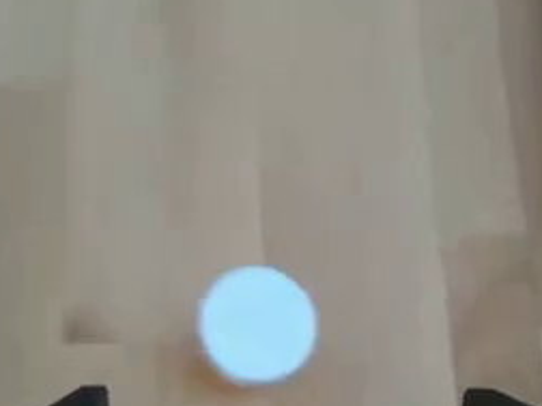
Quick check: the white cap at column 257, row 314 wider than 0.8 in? Yes
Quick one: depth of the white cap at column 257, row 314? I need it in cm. 27.0
